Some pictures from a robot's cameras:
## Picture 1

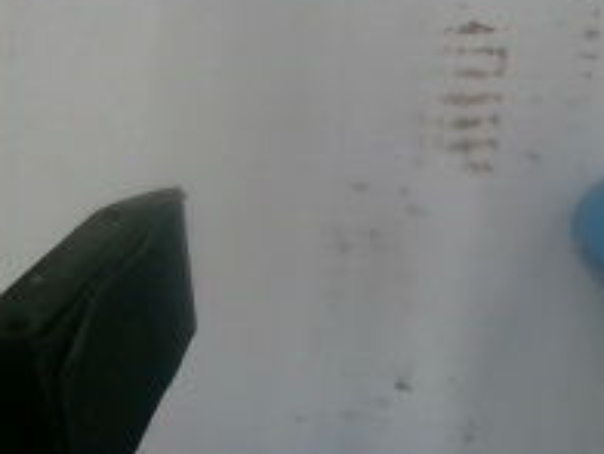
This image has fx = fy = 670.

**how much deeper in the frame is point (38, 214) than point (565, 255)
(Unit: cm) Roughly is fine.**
6 cm

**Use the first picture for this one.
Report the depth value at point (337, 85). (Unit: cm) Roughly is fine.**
33 cm

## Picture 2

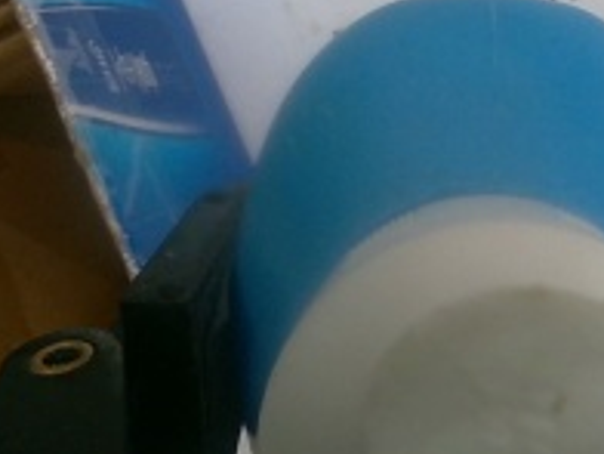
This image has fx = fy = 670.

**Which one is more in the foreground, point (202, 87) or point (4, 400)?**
Point (4, 400)

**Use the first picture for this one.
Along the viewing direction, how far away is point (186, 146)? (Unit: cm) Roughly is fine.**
35 cm

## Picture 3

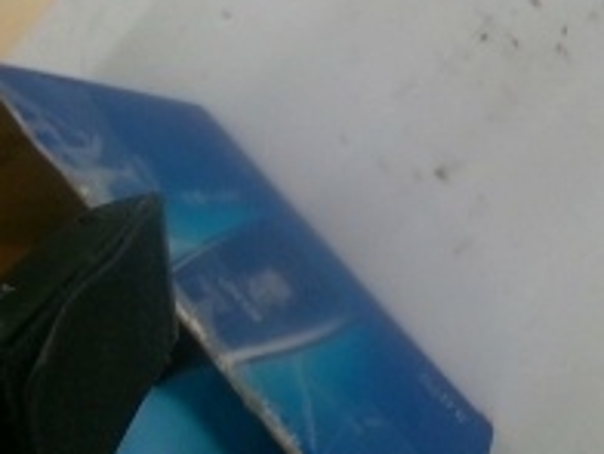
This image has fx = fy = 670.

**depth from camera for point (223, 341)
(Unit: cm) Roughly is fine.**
22 cm

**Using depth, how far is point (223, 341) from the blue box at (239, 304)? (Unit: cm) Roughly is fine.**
3 cm

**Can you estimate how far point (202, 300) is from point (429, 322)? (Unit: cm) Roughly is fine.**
17 cm

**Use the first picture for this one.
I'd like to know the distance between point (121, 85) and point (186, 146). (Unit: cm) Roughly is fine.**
5 cm

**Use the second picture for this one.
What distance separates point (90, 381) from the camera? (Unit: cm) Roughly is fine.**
7 cm

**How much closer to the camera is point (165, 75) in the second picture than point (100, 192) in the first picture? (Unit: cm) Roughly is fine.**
5 cm

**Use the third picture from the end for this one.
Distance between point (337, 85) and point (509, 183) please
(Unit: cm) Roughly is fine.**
10 cm

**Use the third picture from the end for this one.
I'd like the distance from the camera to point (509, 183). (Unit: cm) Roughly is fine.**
31 cm

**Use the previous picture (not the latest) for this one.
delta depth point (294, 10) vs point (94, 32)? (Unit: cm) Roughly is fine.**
11 cm

